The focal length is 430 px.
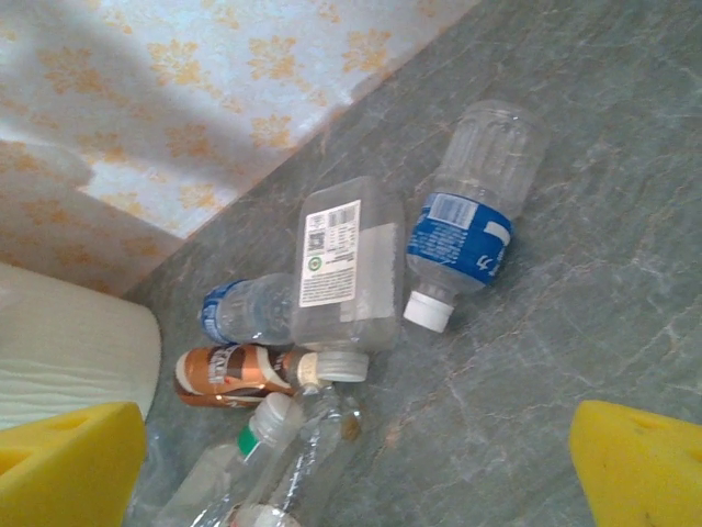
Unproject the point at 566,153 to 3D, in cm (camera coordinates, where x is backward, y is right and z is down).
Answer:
(-30.9, 15.3, -7.7)

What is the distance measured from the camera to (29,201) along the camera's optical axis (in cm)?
51.9

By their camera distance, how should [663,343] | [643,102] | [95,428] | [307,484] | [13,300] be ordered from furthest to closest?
[13,300] → [307,484] → [643,102] → [663,343] → [95,428]

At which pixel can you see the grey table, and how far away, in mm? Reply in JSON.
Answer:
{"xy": [614, 275], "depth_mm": 266}

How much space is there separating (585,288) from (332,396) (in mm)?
205

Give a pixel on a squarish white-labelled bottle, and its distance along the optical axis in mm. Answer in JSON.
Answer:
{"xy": [346, 269], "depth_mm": 338}

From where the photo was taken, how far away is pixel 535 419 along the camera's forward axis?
10.57 inches

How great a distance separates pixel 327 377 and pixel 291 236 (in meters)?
0.190

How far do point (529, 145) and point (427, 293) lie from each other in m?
0.122

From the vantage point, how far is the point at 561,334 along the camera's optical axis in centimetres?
27.5

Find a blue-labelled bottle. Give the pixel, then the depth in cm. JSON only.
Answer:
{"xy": [472, 210], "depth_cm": 27.6}

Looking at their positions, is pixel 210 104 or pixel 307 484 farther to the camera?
pixel 210 104

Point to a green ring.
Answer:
(248,441)

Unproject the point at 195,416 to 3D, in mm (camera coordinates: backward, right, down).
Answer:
(-480, -180, 176)

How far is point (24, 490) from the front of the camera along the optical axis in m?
0.062

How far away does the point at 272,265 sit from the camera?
1.572 feet

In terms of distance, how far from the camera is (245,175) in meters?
0.547

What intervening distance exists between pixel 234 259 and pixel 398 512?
34.1cm

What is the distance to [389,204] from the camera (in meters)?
0.355

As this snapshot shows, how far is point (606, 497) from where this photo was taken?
0.269ft

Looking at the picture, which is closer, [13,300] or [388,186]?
[388,186]

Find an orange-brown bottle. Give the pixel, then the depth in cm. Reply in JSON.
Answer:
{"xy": [234, 371], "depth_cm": 38.1}
